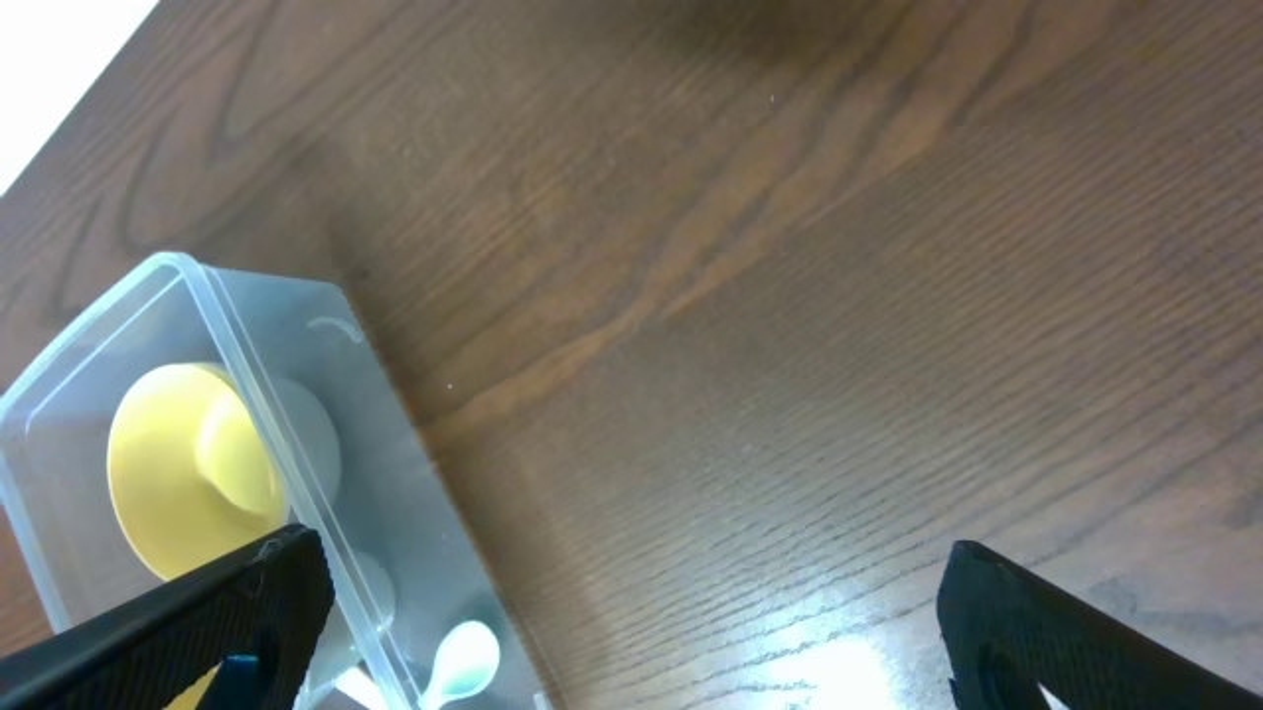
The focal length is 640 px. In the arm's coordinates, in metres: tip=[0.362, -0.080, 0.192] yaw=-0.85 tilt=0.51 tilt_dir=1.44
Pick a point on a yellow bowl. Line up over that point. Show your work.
Yellow bowl: at (194, 484)
Spot straight below the gripper: (784, 409)
Gap right in the image: about -0.312 m
Gap up in the image: about -0.053 m
Image right, in the arm's axes = (cos(yaw), sin(yaw)) = (cos(-0.85), sin(-0.85)) = (0.660, -0.751)
Image up, in the arm's axes = (-sin(yaw), cos(yaw)) = (0.751, 0.660)
Move = gap right * image right + gap up * image up = -0.312 * (0.660, -0.751) + (-0.053) * (0.751, 0.660) = (-0.246, 0.199) m
Target = tip + move = (0.362, -0.080) + (-0.246, 0.199) = (0.116, 0.119) m
Distance to move = sqrt((-0.246)^2 + 0.199^2) = 0.316 m
Lined up already (within 0.02 m)? 0.316 >= 0.02, so no
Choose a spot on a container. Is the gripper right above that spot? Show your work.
Container: at (164, 326)
Spot straight below the gripper: (784, 409)
Gap right in the image: about -0.296 m
Gap up in the image: about 0.035 m
Image right, in the arm's axes = (cos(yaw), sin(yaw)) = (cos(-0.85), sin(-0.85)) = (0.660, -0.751)
Image up, in the arm's axes = (-sin(yaw), cos(yaw)) = (0.751, 0.660)
Move = gap right * image right + gap up * image up = -0.296 * (0.660, -0.751) + 0.035 * (0.751, 0.660) = (-0.169, 0.245) m
Target = tip + move = (0.362, -0.080) + (-0.169, 0.245) = (0.193, 0.165) m
Distance to move = sqrt((-0.169)^2 + 0.245^2) = 0.298 m
Lined up (within 0.02 m)? 0.298 >= 0.02, so no
